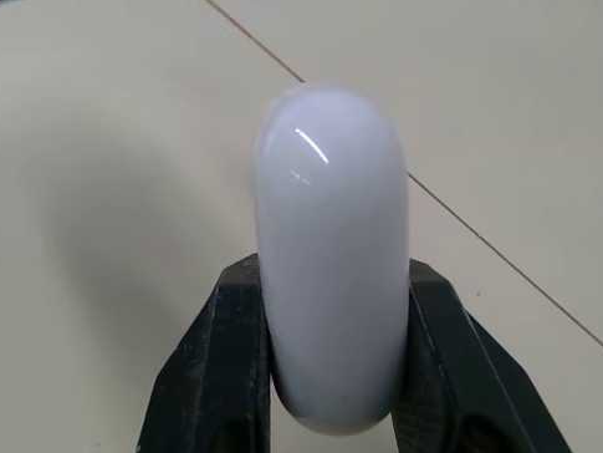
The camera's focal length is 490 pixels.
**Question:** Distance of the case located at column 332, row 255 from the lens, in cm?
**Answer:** 6.2cm

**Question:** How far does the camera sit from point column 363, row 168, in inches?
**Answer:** 2.5in

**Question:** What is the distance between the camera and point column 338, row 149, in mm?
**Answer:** 63mm

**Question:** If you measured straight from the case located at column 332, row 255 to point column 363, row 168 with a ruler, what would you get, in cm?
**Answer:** 1.2cm

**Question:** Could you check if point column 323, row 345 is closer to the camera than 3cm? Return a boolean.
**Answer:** false

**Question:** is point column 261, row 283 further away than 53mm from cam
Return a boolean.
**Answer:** true

